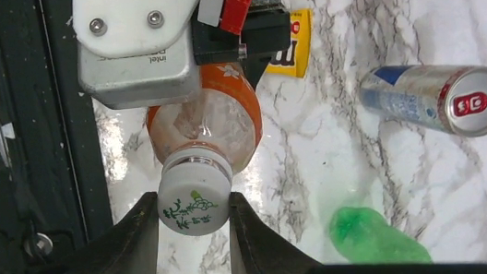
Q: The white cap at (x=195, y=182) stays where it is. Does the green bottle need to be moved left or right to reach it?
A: left
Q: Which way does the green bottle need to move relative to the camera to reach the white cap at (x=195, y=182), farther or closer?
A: closer
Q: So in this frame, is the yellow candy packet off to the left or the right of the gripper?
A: right
